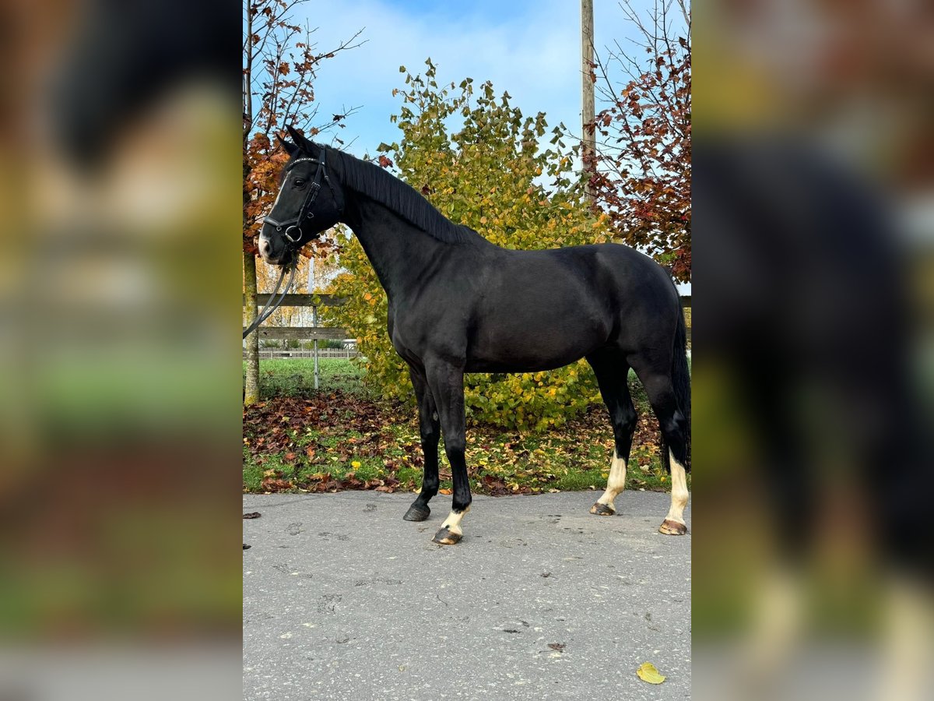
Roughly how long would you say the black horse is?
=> Roughly 2.58 metres
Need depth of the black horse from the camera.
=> Roughly 4.38 metres
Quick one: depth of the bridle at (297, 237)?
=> Roughly 4.16 metres
